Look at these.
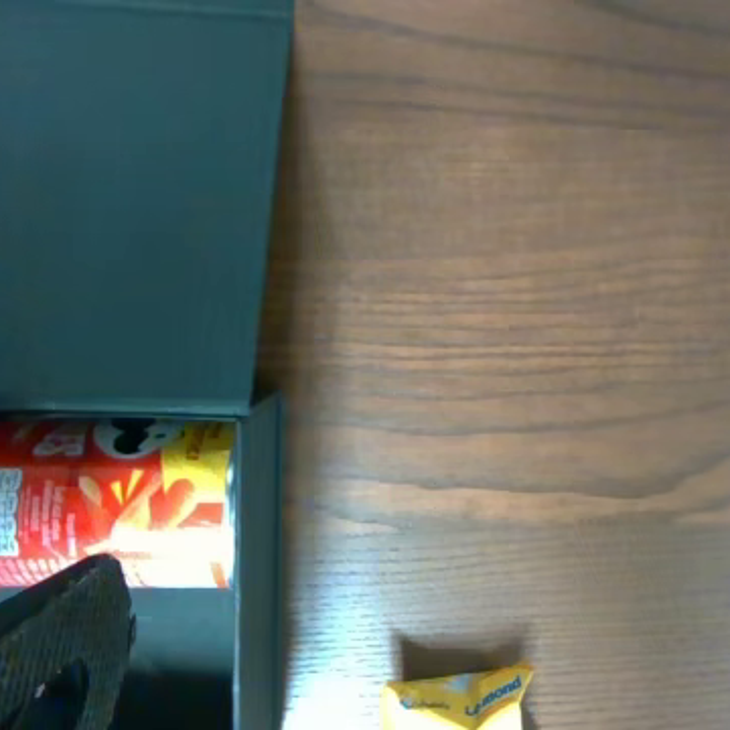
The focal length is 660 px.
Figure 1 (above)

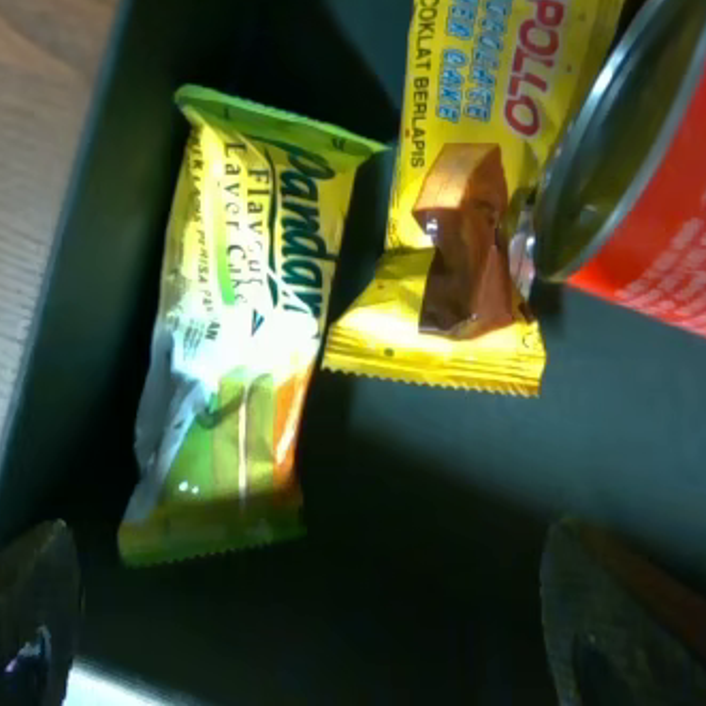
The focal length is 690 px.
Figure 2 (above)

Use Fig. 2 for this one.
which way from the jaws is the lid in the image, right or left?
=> right
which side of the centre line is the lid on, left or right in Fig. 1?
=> left
